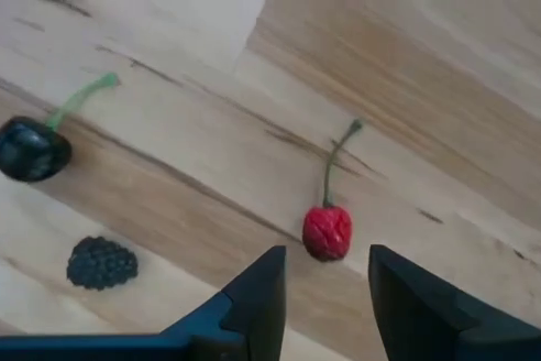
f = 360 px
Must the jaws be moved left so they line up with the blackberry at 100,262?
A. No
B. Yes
B. Yes
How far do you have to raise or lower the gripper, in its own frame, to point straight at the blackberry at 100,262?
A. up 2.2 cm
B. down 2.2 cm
B. down 2.2 cm
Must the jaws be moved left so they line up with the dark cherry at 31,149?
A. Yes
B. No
A. Yes
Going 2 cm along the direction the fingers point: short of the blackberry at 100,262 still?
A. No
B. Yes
B. Yes
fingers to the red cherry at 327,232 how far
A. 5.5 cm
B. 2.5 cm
B. 2.5 cm
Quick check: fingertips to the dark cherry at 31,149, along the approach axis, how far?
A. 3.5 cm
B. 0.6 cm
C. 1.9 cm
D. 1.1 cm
A. 3.5 cm
